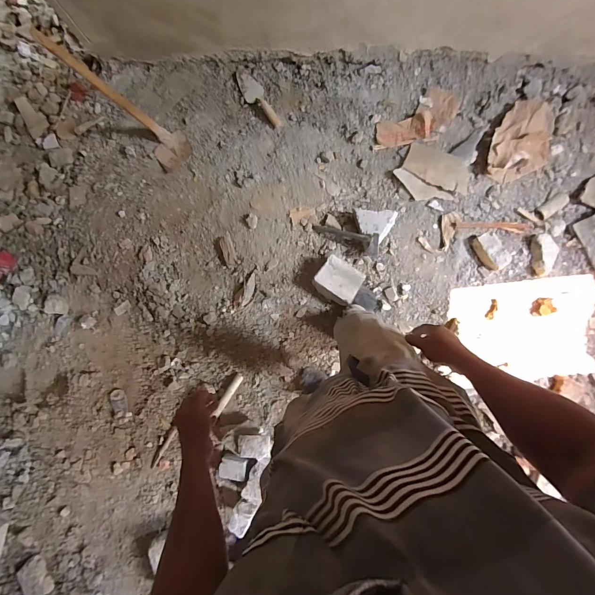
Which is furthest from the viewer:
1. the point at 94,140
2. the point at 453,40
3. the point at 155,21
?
the point at 94,140

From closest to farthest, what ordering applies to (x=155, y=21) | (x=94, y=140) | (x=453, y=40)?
(x=453, y=40)
(x=155, y=21)
(x=94, y=140)

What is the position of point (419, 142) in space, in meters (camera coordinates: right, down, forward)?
(0.484, -0.624, 1.300)

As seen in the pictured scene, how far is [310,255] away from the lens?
1321mm

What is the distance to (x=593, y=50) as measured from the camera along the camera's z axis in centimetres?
117.8

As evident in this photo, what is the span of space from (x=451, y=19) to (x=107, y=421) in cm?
200.2

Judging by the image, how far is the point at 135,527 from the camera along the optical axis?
4.248 feet

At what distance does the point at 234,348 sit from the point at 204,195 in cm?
68.3

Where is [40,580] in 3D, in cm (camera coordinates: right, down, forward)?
(-102.5, 112.3, 128.4)

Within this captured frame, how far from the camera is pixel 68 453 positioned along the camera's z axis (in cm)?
133.1

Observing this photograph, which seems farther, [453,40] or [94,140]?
[94,140]

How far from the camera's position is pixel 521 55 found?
1214mm

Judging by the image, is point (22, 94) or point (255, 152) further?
point (22, 94)

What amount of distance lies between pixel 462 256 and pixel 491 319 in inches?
10.03

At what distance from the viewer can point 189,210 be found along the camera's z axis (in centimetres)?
140.8

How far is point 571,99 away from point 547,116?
0.446 ft

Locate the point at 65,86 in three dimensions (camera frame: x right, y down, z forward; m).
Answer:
(-1.126, -1.025, 1.493)

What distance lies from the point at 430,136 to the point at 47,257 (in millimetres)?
1756

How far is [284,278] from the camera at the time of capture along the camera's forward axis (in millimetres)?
1322

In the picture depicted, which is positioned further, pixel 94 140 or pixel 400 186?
pixel 94 140

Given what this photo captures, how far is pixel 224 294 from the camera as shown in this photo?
53.02 inches

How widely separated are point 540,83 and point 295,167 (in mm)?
988

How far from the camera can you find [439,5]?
1.07m
